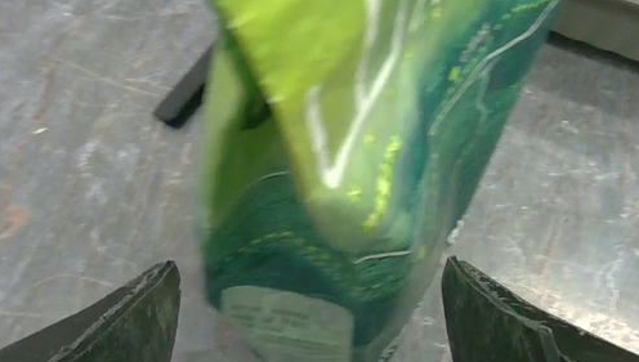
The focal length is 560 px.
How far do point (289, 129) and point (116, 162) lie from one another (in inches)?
10.85

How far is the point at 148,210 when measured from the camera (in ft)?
1.061

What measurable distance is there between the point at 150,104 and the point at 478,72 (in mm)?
229

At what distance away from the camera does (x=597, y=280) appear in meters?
0.279

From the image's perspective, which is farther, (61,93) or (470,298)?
(61,93)

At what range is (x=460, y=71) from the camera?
17.7 centimetres

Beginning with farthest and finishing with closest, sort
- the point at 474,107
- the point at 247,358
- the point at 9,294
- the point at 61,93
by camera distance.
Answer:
the point at 61,93
the point at 9,294
the point at 247,358
the point at 474,107

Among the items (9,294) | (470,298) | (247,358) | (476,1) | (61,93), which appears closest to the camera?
(470,298)

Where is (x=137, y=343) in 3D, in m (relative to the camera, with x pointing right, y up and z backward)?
(-0.037, -0.033, -0.112)

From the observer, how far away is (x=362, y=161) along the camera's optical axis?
4.76 inches

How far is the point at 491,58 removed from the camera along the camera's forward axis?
195mm

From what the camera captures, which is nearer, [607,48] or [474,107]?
[474,107]

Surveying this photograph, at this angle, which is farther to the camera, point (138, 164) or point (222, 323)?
point (138, 164)

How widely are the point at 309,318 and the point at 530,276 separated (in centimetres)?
15.3

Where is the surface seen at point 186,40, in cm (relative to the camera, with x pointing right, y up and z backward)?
(-8.8, 9.2, -37.0)

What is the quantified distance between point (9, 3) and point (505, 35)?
362mm

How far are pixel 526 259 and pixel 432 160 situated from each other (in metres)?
0.142

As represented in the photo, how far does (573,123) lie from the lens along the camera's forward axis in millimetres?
315

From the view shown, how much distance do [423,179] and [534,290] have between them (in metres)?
0.156

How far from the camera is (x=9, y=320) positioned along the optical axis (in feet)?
1.006

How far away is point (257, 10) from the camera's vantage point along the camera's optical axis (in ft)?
0.247

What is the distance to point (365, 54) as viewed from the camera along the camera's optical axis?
107mm

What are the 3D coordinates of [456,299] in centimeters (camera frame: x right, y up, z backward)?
(3.4, -3.0, -13.7)
